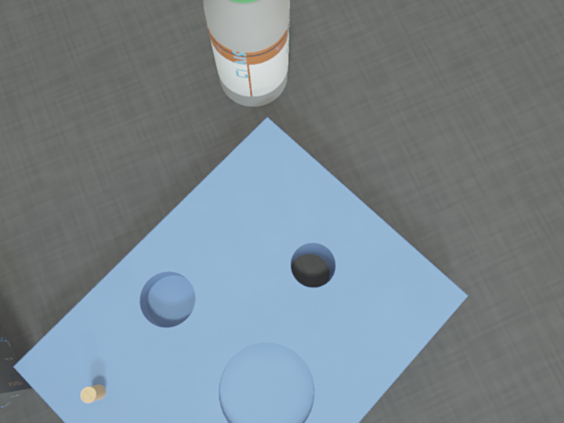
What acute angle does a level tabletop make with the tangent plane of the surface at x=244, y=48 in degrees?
90
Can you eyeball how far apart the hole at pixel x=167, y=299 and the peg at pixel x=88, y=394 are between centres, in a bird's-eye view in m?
0.06
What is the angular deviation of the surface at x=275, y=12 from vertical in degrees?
21
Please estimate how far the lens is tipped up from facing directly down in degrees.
13
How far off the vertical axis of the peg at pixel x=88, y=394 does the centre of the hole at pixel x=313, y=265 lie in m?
0.12
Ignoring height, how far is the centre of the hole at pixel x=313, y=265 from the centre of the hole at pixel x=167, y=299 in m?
0.08
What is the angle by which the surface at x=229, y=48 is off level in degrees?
89
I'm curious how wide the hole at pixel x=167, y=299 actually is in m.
0.03
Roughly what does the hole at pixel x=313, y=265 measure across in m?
0.02
